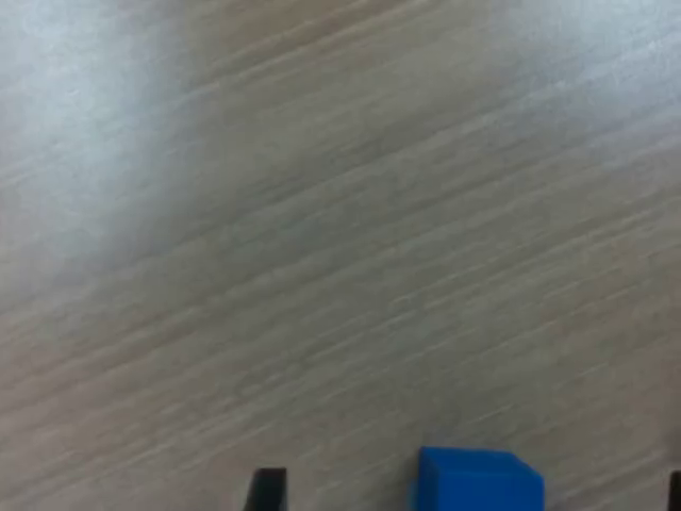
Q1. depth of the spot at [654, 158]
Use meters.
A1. ~0.182 meters

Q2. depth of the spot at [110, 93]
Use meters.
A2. ~0.178 meters

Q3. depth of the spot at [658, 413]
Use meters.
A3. ~0.180 meters

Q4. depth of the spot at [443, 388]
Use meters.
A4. ~0.178 meters

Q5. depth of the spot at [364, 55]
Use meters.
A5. ~0.181 meters

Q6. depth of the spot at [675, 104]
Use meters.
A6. ~0.183 meters

